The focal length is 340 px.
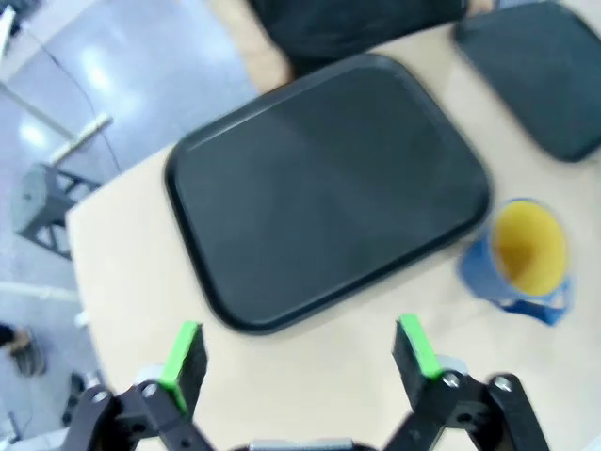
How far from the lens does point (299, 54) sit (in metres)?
0.466

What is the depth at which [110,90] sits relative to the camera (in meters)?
1.677

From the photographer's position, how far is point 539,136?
352 millimetres

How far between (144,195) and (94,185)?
1314 mm

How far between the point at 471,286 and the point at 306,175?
21.3cm

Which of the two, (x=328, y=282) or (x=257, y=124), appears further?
(x=257, y=124)

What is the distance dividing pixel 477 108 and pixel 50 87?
8.601 ft

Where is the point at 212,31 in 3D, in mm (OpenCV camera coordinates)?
(-494, -1094, 1665)

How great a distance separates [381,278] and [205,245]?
0.195 meters

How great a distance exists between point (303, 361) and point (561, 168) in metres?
0.392

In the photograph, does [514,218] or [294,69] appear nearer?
[514,218]

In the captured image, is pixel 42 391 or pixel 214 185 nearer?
pixel 214 185

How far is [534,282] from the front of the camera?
24.4 cm

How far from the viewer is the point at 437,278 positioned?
0.332m

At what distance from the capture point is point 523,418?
0.070 meters

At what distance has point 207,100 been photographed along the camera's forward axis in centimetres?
153.1

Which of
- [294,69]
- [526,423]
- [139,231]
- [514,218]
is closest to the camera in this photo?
[526,423]

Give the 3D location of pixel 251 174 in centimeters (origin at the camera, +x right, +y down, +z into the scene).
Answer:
(-5.6, -5.9, 39.1)

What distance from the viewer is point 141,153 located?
1.511 m

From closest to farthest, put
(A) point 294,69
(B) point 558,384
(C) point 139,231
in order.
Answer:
(B) point 558,384 < (C) point 139,231 < (A) point 294,69

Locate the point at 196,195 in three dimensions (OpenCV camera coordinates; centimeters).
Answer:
(-12.5, -3.6, 39.5)

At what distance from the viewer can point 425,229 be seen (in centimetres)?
34.4

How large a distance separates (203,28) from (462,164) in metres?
1.853
